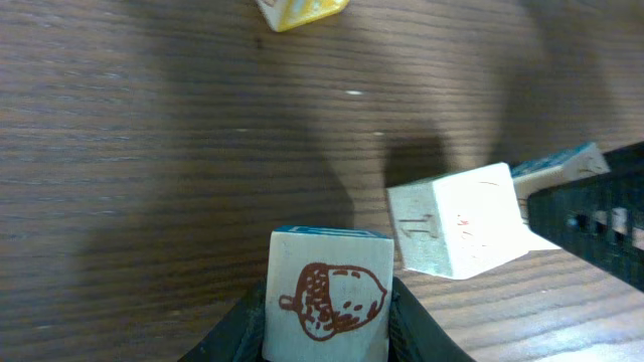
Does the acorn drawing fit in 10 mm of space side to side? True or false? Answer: False
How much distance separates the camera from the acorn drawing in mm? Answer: 77 mm
